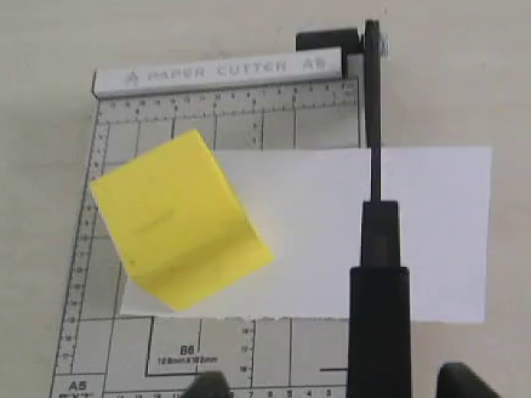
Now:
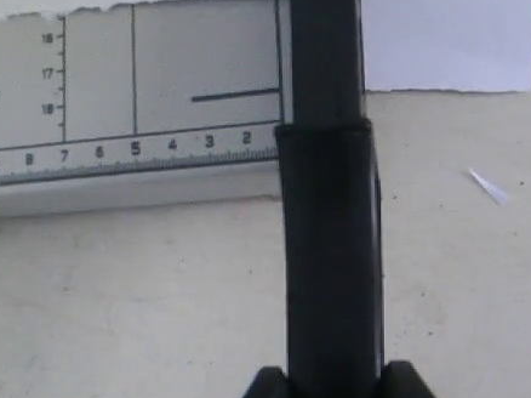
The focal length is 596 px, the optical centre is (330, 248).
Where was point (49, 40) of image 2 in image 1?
[246, 332]
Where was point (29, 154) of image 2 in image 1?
[232, 392]
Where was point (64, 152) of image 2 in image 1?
[251, 393]
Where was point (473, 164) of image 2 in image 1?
out of view
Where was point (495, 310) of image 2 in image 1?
out of view
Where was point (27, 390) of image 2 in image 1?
out of view
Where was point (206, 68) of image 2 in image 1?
[328, 354]
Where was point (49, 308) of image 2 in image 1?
out of view
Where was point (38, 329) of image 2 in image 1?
out of view
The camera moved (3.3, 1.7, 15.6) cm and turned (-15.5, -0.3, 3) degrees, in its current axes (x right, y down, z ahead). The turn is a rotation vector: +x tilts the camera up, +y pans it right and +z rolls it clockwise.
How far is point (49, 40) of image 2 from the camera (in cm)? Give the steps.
Same point in image 1: (246, 332)
Lens distortion: small
With the camera's turn undone = (246, 332) rotated by (15.5, 0.3, -3) degrees = (250, 174)
Disparity in x = 250 − 49 = 201 px
Pixels from centre = 250 − 330 = -80 px
Depth = (focal length × move right − pixels from centre × move ahead) ÷ disparity = (596 × 3.3 − (-80) × 15.6) ÷ 201 = (1966.8 − (-1248)) ÷ 201 = 3214.8 ÷ 201 = 16.0 cm
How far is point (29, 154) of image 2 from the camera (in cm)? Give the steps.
Same point in image 1: (232, 392)
Lens distortion: small
With the camera's turn undone = (232, 392) rotated by (15.5, 0.3, -3) degrees = (241, 233)
Disparity in x = 241 − 29 = 212 px
Pixels from centre = 241 − 330 = -89 px
Depth = (focal length × move right − pixels from centre × move ahead) ÷ disparity = (596 × 3.3 − (-89) × 15.6) ÷ 212 = (1966.8 − (-1388.4)) ÷ 212 = 3355.2 ÷ 212 = 15.8 cm
